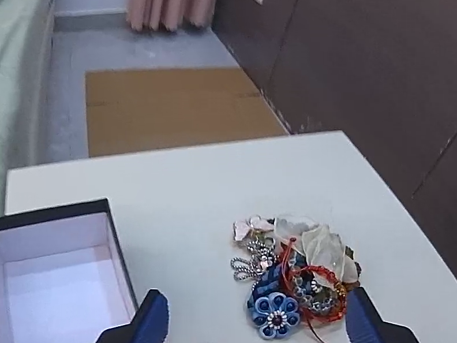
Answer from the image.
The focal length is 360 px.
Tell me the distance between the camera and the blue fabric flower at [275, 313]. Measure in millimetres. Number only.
274
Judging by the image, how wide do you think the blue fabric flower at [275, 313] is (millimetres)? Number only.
37
